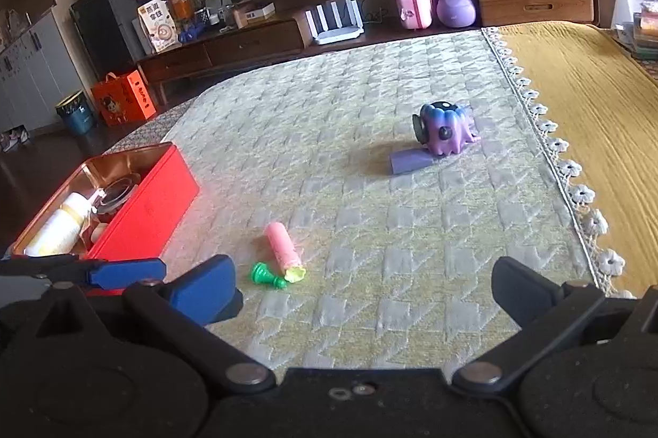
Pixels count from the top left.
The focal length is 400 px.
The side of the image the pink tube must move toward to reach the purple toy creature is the right.
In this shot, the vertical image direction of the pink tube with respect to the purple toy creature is down.
